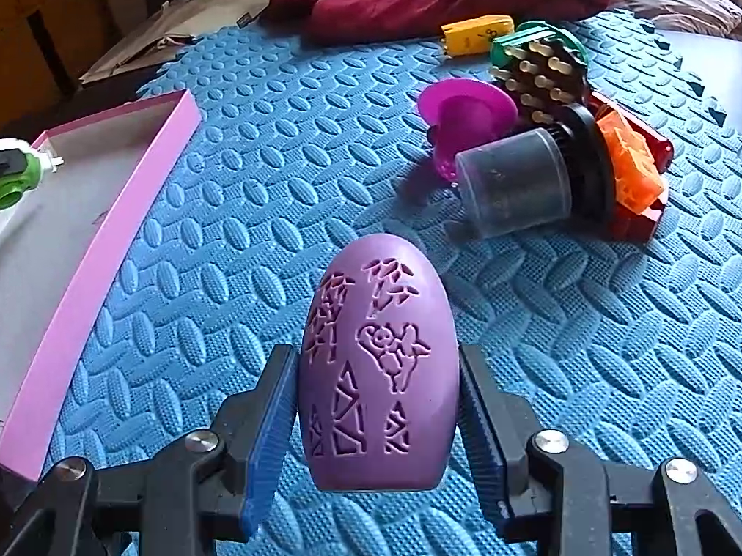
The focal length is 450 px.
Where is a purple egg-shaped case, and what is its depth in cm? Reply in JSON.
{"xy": [377, 363], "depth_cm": 10.0}
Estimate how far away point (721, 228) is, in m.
0.195
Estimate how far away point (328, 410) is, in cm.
9.7
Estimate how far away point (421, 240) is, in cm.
22.0
